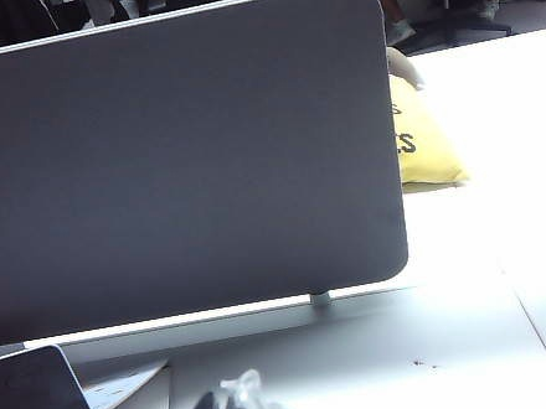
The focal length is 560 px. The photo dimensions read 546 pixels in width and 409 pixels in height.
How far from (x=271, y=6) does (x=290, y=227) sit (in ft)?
0.72

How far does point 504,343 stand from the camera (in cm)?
54.9

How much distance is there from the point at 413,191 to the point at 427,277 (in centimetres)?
18.1

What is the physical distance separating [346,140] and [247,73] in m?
0.11

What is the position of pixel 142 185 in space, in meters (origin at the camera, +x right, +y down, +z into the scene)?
(-0.128, -0.019, 0.551)

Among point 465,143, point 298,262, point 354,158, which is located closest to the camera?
point 354,158

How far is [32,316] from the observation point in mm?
635

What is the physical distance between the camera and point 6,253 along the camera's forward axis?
0.59 meters

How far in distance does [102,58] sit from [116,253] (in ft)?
0.68

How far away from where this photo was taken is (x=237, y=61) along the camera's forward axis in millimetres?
490

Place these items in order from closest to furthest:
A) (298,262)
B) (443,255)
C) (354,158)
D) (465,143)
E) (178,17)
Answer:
(178,17) < (354,158) < (298,262) < (443,255) < (465,143)

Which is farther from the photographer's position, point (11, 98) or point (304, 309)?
point (304, 309)

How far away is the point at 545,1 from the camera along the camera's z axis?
3.88 m

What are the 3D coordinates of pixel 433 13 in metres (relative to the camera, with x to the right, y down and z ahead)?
(1.031, -1.231, 3.570)

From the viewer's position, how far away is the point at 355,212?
0.57m

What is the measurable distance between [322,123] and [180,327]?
0.30 meters

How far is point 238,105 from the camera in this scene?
0.51m

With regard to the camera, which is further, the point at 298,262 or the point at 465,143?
the point at 465,143

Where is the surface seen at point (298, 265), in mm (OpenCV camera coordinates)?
(27, 65, 602)

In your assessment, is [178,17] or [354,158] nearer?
[178,17]

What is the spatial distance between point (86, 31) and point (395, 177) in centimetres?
31.4

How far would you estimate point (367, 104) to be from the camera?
1.674 ft

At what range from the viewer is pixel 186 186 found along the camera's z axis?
0.55 metres
